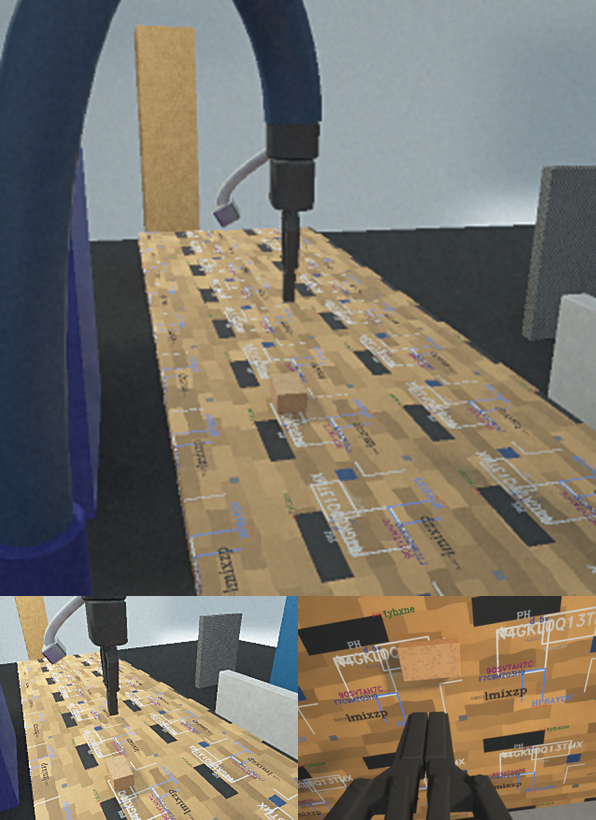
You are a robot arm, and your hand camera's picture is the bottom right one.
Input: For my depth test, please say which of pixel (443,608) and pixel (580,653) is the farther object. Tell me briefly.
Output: Pixel (580,653), I'd say.
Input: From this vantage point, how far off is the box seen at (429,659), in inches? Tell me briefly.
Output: Approximately 8.6 inches.
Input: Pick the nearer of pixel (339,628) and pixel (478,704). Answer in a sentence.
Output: The nearer one is pixel (339,628).
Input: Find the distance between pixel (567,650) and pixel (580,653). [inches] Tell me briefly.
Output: About 0.7 inches, straight-line.
